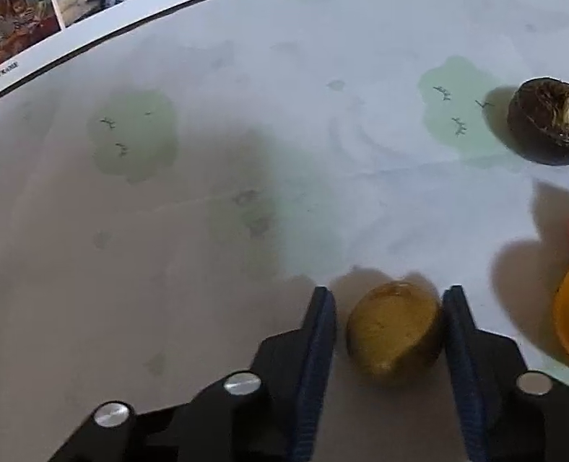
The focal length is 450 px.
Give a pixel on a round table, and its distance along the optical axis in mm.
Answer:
(320, 13), 235 mm

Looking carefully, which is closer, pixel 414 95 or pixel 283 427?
pixel 283 427

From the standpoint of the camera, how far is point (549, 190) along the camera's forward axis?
0.14 meters

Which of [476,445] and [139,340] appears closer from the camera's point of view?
[476,445]

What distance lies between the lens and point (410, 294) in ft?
0.37

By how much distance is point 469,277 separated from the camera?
0.13m

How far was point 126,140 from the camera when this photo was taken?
0.645 ft

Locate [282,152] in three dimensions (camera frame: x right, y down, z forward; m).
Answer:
(-0.001, -0.031, 0.176)

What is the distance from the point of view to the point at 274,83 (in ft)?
0.66

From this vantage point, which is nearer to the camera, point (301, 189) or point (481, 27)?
point (301, 189)

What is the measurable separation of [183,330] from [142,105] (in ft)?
0.40

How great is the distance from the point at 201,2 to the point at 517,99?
0.21 meters

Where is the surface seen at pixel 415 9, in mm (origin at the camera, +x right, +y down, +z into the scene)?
(72, -128, 225)

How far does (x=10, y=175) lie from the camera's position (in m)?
0.20

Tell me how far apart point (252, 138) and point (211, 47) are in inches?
3.30

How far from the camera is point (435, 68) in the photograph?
0.19m

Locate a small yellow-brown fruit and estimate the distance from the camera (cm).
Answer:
(393,341), 10.7 cm

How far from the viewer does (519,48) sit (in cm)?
19.3

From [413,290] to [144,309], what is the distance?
89 mm
